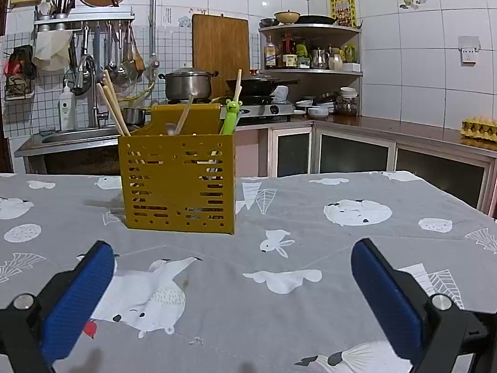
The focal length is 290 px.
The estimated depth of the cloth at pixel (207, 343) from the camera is 7.5 in.
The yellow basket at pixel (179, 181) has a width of 5.9 in.
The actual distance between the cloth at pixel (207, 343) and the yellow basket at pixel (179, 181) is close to 8.5 in.
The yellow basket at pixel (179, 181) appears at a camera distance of 14.5 in.
